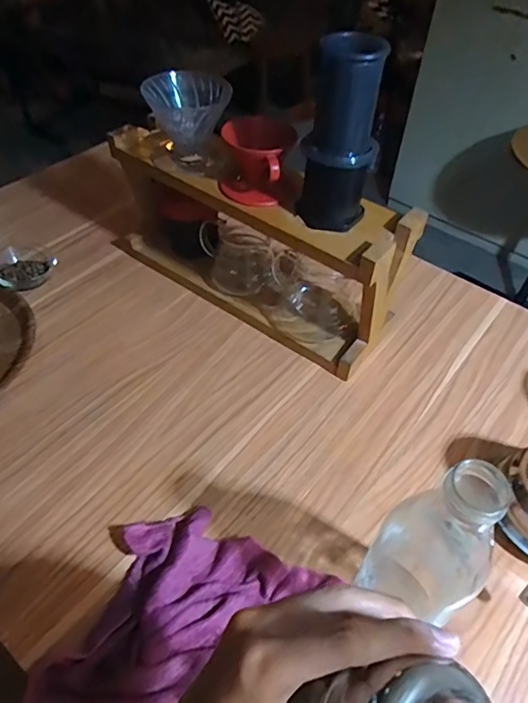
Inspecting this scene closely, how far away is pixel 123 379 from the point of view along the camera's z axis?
0.699 metres

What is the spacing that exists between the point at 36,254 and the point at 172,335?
0.304 m

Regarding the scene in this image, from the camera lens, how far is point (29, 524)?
0.556m

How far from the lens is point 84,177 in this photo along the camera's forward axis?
1032mm

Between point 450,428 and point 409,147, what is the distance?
223.2 centimetres

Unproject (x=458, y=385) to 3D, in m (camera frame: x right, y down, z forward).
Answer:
(0.275, 0.049, 0.711)

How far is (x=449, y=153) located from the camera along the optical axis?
7.947 feet

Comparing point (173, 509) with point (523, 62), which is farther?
point (523, 62)

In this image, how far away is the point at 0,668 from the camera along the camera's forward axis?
871mm

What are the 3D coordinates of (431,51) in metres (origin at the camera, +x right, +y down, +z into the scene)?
(0.734, -1.313, 2.204)

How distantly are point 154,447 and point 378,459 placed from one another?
281 mm

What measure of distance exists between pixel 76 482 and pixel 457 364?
54.3 centimetres

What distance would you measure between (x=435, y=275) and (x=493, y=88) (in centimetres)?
178.8

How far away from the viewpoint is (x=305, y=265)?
0.718 meters

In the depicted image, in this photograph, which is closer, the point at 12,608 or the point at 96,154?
the point at 12,608

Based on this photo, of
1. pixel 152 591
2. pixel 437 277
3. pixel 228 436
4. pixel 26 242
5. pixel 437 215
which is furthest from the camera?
pixel 437 215

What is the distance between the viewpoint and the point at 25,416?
65.0 centimetres

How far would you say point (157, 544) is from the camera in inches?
20.66

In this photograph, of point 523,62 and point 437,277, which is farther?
point 523,62

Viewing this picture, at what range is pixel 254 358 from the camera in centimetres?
73.5

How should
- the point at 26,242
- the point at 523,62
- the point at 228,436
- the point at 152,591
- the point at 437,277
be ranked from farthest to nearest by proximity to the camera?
the point at 523,62 > the point at 26,242 > the point at 437,277 > the point at 228,436 > the point at 152,591

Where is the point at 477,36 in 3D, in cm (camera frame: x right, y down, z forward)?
(88.2, -130.3, 208.2)

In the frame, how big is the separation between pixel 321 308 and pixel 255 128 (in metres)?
0.254
